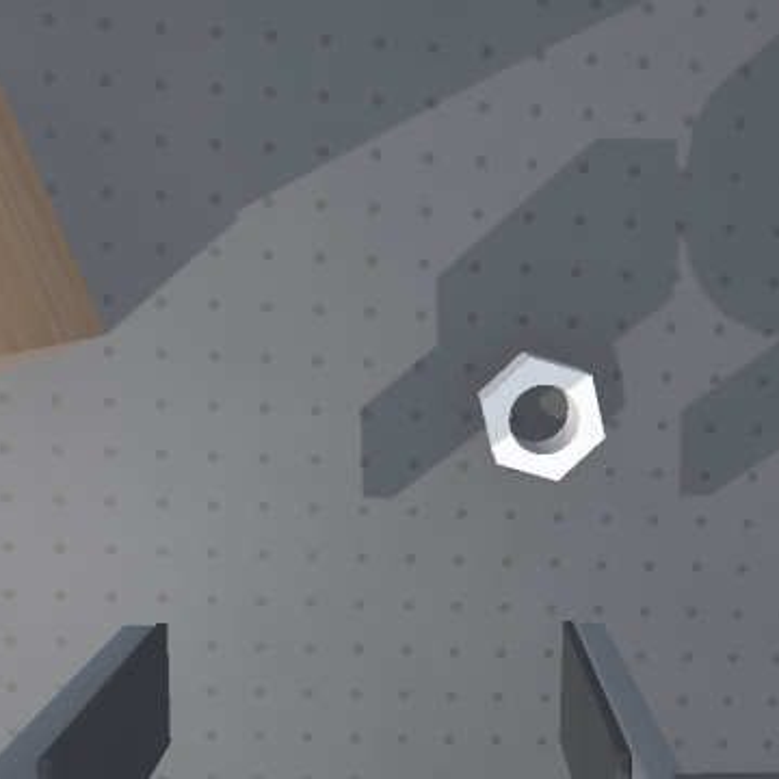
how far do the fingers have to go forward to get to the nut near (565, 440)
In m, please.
0.053
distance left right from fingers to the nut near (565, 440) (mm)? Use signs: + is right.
43
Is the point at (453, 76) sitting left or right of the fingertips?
right
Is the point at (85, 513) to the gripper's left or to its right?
left
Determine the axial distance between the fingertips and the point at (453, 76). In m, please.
0.059
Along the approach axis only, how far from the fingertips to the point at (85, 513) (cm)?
6.2
